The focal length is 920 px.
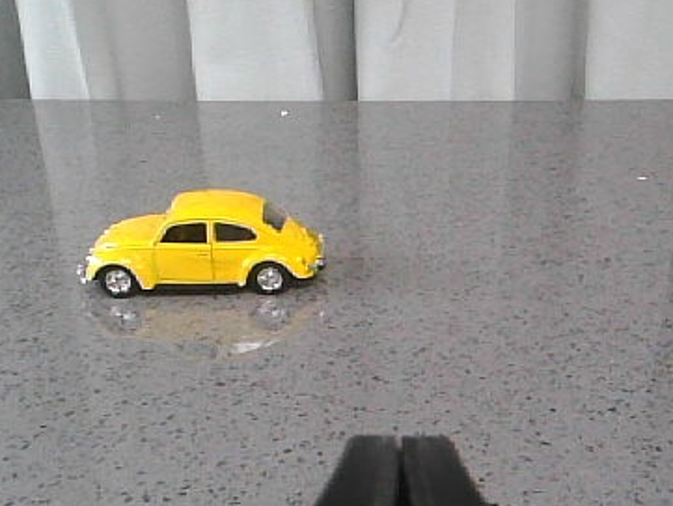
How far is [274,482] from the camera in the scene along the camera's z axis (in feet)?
0.98

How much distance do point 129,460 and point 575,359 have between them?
0.18 meters

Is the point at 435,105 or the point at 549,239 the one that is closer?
the point at 549,239

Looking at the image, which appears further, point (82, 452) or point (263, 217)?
point (263, 217)

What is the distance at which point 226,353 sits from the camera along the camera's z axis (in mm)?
378

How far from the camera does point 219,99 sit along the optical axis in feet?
2.50

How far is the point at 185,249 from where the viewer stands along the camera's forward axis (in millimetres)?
422

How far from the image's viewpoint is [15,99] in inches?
30.49

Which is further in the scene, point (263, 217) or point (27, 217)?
point (27, 217)

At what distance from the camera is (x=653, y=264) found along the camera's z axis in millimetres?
446

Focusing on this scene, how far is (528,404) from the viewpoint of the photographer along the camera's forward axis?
0.34 metres

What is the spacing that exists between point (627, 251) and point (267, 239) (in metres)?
0.18

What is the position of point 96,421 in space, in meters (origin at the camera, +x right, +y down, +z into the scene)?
(-0.086, 0.061, 0.337)

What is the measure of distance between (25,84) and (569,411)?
0.60 m

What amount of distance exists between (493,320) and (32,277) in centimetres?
22.1

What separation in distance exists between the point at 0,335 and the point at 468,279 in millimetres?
209

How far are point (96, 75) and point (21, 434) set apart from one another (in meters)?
0.48

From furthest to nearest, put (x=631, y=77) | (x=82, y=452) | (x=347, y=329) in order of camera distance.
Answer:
(x=631, y=77) → (x=347, y=329) → (x=82, y=452)

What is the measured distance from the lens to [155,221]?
437 mm

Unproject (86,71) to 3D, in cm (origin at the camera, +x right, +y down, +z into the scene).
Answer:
(-19.8, -14.3, 75.4)

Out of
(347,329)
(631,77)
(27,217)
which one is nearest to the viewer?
(347,329)

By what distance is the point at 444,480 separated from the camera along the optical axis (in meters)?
0.10

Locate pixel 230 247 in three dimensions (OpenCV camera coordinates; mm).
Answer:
(-48, -2, 421)
